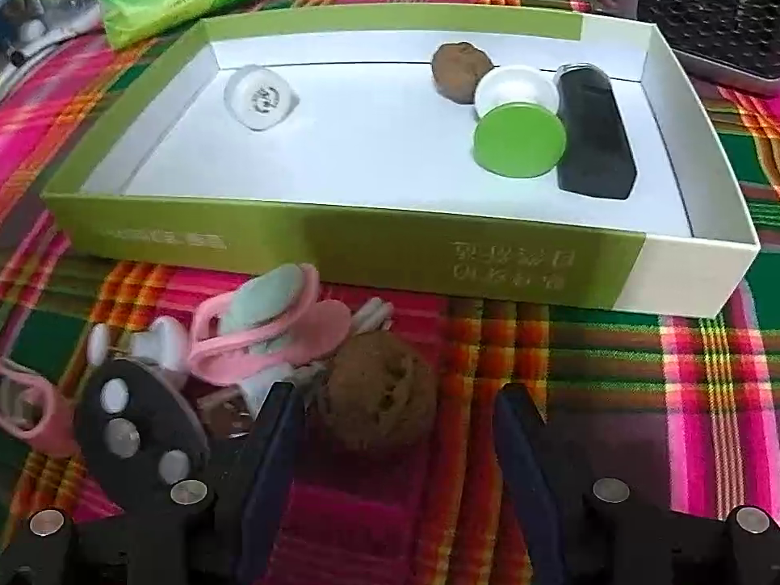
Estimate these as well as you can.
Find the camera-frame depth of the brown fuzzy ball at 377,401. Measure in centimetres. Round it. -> That's 11 cm.
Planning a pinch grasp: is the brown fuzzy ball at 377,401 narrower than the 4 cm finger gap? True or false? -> true
